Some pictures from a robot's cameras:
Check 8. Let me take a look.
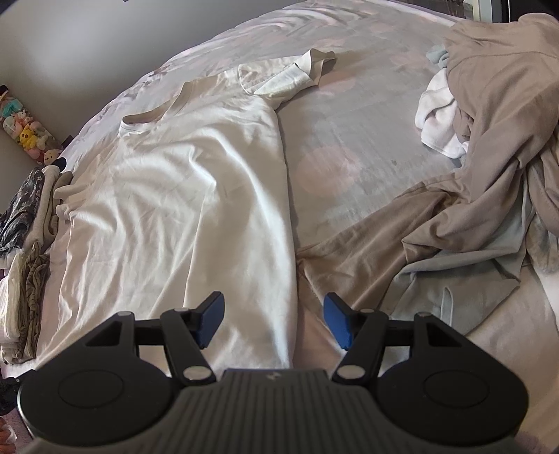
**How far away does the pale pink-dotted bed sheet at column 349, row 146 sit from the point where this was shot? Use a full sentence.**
From the viewpoint of this photo, the pale pink-dotted bed sheet at column 349, row 146 is 10.6 in away.

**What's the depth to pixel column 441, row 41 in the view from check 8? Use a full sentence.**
The scene depth at pixel column 441, row 41 in the view from check 8 is 12.6 in.

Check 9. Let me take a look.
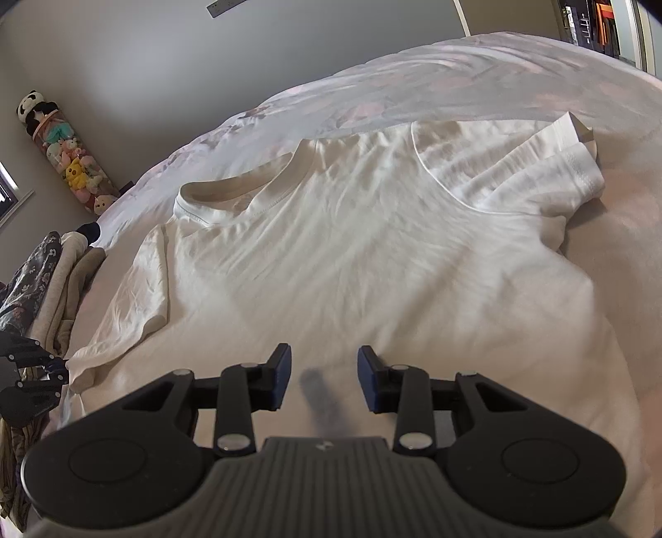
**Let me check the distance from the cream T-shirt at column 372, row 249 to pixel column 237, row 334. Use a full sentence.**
From the cream T-shirt at column 372, row 249 to pixel column 237, row 334 it is 4.5 in.

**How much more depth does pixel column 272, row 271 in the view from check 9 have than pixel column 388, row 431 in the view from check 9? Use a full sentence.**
The additional distance from the camera to pixel column 272, row 271 in the view from check 9, beyond pixel column 388, row 431 in the view from check 9, is 4.5 in.

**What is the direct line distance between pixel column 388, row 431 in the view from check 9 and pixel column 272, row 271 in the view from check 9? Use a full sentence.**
The straight-line distance between pixel column 388, row 431 in the view from check 9 and pixel column 272, row 271 in the view from check 9 is 6.1 in.

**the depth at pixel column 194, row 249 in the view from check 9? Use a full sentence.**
Pixel column 194, row 249 in the view from check 9 is at a depth of 12.8 in.

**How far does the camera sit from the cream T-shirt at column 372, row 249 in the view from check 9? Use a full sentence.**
Along the camera's viewing axis, the cream T-shirt at column 372, row 249 in the view from check 9 is 8.4 in out.

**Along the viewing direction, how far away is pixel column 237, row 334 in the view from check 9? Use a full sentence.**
The camera sees pixel column 237, row 334 in the view from check 9 at a depth of 8.5 in.

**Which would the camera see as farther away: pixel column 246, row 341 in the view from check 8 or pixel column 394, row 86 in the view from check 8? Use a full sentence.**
Between pixel column 246, row 341 in the view from check 8 and pixel column 394, row 86 in the view from check 8, the one lying at greater depth is pixel column 394, row 86 in the view from check 8.

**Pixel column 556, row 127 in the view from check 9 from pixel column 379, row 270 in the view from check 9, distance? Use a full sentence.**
The straight-line distance between pixel column 556, row 127 in the view from check 9 and pixel column 379, row 270 in the view from check 9 is 7.5 in.

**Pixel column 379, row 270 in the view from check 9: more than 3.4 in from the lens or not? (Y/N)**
Y

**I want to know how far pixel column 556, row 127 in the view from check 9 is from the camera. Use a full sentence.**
Pixel column 556, row 127 in the view from check 9 has a depth from the camera of 6.8 in.

